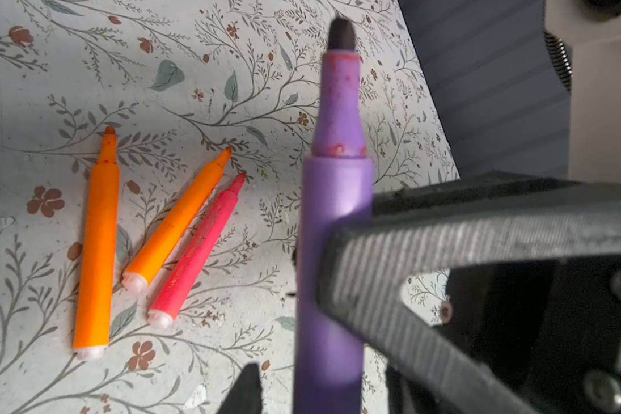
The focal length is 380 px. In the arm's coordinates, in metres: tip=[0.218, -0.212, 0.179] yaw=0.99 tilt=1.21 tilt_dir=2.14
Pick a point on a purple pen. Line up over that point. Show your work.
Purple pen: pixel (329, 322)
Going straight down, the gripper lands at: (323, 383)
Offset right in the image ≈ -0.019 m
Offset up in the image ≈ 0.008 m
Image right, in the arm's axes = (cos(yaw), sin(yaw)) = (cos(0.99), sin(0.99)) = (0.549, 0.836)
Image up, in the arm's axes = (-sin(yaw), cos(yaw)) = (-0.836, 0.549)
Move = offset right · image right + offset up · image up = -0.019 · (0.549, 0.836) + 0.008 · (-0.836, 0.549) = (-0.017, -0.011) m
Target = tip + move = (0.218, -0.212) + (-0.017, -0.011) = (0.201, -0.223) m
Length of the move = √((-0.017)² + (-0.011)²) = 0.02025 m
Lined up before the move (within 0.02 m)? 0.02025 ≥ 0.02, so no
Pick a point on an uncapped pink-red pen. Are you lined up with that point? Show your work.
Uncapped pink-red pen: pixel (196, 252)
Going straight down, the gripper lands at: (323, 383)
Offset right in the image ≈ 0.043 m (measured in the arm's xy plane; from this camera angle, the point appears left of the landing spot)
Offset up in the image ≈ 0.081 m
Image right, in the arm's axes = (cos(yaw), sin(yaw)) = (cos(0.99), sin(0.99)) = (0.549, 0.836)
Image up, in the arm's axes = (-sin(yaw), cos(yaw)) = (-0.836, 0.549)
Move = offset right · image right + offset up · image up = 0.043 · (0.549, 0.836) + 0.081 · (-0.836, 0.549) = (-0.044, 0.080) m
Target = tip + move = (0.218, -0.212) + (-0.044, 0.080) = (0.174, -0.132) m
Length of the move = √((-0.044)² + 0.080²) = 0.091 m
Lined up (within 0.02 m)? 0.091 ≥ 0.02, so no
